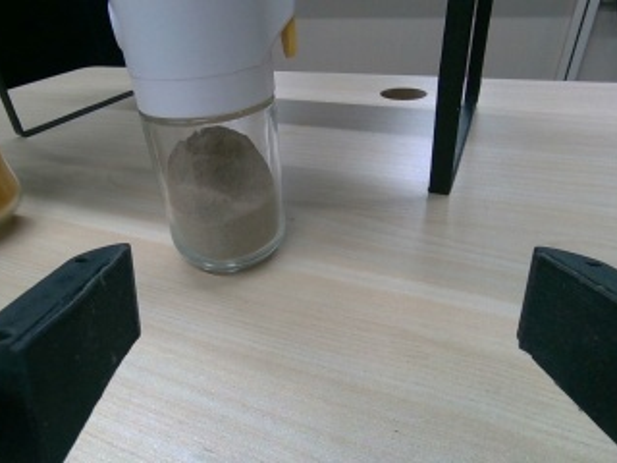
Along the camera's viewing axis, the surface at [166, 313] is 17.9 cm out.
The surface at [446, 81] is at a depth of 22.5 cm.
Measured point to point, the surface at [12, 53] and the surface at [363, 436] are 143.5 cm apart.
